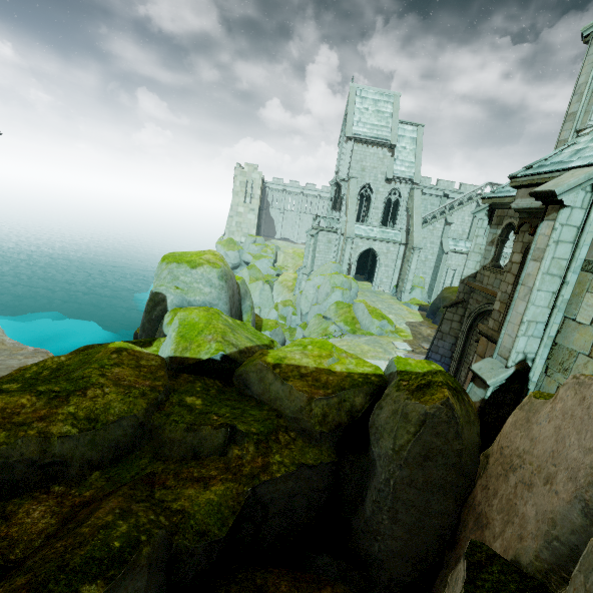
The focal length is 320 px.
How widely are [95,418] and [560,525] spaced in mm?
5289

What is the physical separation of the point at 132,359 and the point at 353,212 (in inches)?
1170

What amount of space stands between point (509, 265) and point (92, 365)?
10.1 metres

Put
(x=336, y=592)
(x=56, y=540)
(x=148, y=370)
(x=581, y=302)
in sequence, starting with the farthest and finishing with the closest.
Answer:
1. (x=581, y=302)
2. (x=148, y=370)
3. (x=336, y=592)
4. (x=56, y=540)

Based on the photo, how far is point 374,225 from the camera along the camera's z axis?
36.1 metres

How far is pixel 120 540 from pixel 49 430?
181cm

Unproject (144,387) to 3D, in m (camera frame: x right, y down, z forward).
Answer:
(-2.39, 1.43, 5.08)

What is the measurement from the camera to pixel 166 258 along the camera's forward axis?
33.5 feet

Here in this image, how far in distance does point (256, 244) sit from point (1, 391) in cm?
5290

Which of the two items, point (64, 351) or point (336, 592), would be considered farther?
point (64, 351)

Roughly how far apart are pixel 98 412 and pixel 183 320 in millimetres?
2783

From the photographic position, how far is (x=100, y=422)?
4.30m

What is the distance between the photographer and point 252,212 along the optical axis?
5797 cm

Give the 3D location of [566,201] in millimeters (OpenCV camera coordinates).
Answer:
(5400, -1894, 6341)

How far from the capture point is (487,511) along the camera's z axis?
157 inches

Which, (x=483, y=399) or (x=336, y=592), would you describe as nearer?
(x=336, y=592)

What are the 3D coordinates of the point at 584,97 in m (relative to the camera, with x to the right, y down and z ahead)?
(9.71, -6.70, 10.77)

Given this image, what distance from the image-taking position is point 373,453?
15.3 feet

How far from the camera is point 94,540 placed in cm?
292

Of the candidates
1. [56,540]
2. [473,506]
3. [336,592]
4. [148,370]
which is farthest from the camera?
[148,370]

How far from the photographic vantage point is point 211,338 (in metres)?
6.58

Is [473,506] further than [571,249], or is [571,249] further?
[571,249]

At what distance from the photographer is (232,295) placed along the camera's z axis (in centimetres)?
1080
